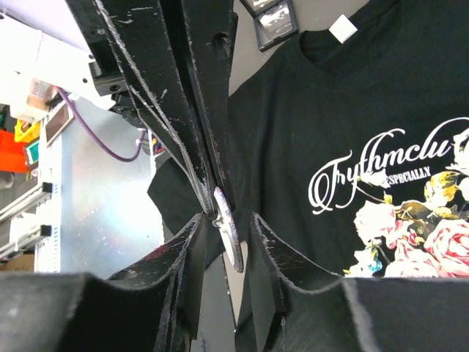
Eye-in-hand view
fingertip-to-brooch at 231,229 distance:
0.7 in
